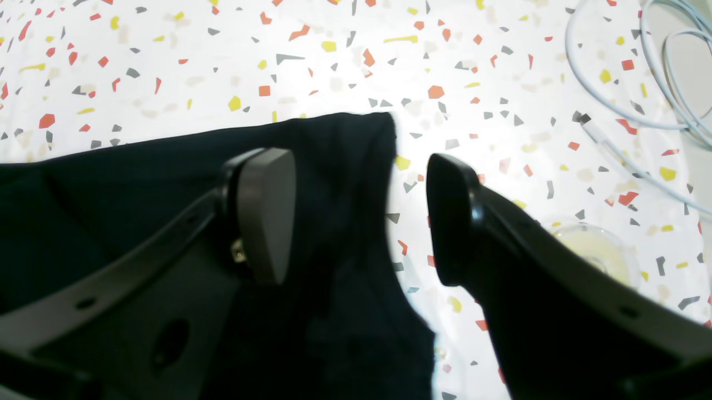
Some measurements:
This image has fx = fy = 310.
Input: Now determine: pixel 418,15 or pixel 318,329, which is farther from the camera?
Output: pixel 418,15
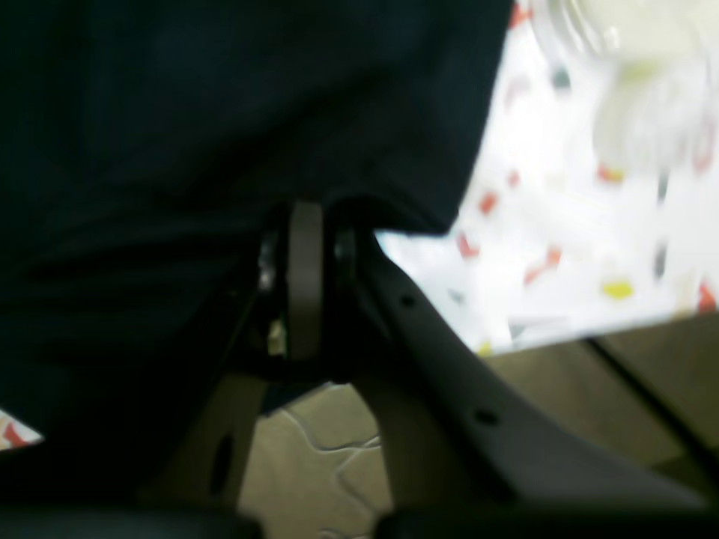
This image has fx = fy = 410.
Input: Now determine: pixel 614,144 or pixel 387,314, which is farther from the camera?
Output: pixel 614,144
